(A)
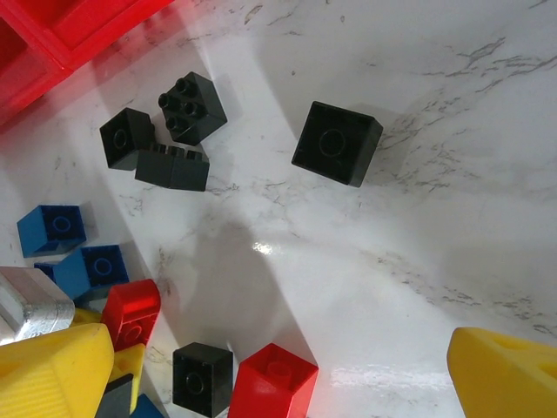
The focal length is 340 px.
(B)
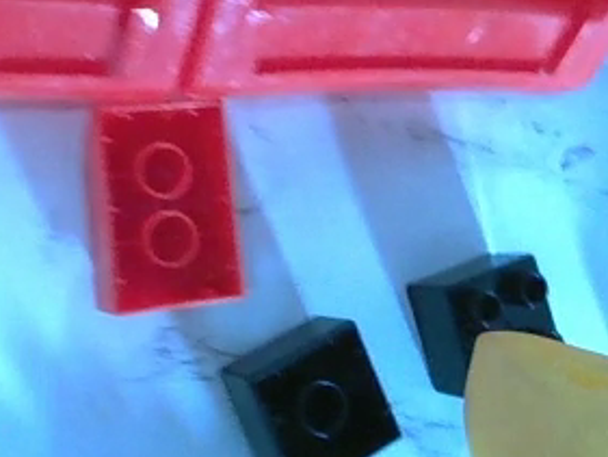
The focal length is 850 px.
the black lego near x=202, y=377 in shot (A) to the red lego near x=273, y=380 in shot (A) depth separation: 32 millimeters
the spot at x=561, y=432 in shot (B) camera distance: 79 millimeters
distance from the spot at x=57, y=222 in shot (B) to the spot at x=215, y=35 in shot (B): 64 millimeters
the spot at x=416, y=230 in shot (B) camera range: 254 millimeters
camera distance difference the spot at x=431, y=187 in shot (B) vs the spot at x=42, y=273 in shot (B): 52 millimeters
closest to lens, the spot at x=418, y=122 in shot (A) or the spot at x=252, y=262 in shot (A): The spot at x=418, y=122 in shot (A)
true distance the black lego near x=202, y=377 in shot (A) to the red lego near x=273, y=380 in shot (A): 54 millimeters
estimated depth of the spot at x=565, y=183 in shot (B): 280 millimeters
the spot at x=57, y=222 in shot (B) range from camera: 206 millimeters
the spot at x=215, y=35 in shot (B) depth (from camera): 178 millimeters
